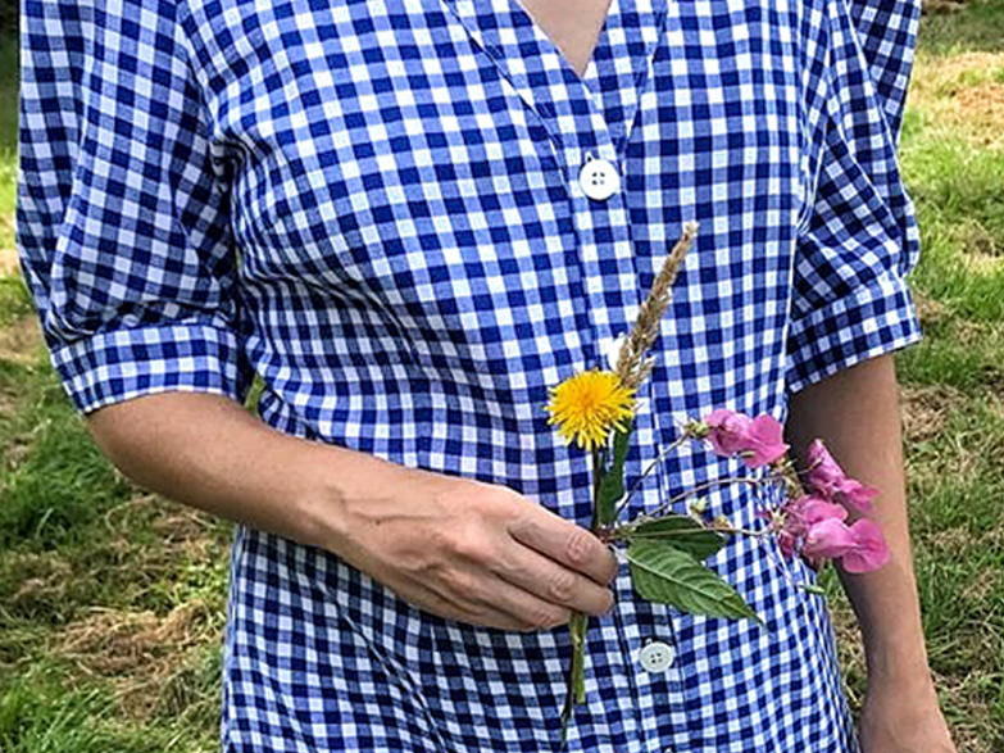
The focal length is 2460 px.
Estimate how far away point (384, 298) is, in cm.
118.9
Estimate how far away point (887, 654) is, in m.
1.424
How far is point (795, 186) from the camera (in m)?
1.252
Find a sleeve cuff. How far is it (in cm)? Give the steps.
Pixel: (151, 363)
Edge pixels: (57, 368), (241, 358)
Span in the image = sqrt((241 - 57)**2 + (368 - 358)**2) = 184 px
True span ~ 9.4 cm
Depth = focal length * true span / span in the image = 2460 * 9.4 / 184 = 125.7 cm
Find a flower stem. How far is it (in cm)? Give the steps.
Pixel: (580, 620)
Edge pixels: (562, 743), (600, 450)
Span in the image = sqrt((600 - 562)**2 + (743 - 450)**2) = 295 px
True span ~ 14.5 cm
Depth = focal length * true span / span in the image = 2460 * 14.5 / 295 = 120.9 cm
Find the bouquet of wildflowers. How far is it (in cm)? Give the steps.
Pixel: (689, 527)
Edge pixels: (577, 373), (870, 570)
Span in the image = sqrt((870 - 577)**2 + (570 - 373)**2) = 353 px
True span ~ 16.5 cm
Depth = focal length * true span / span in the image = 2460 * 16.5 / 353 = 115.0 cm
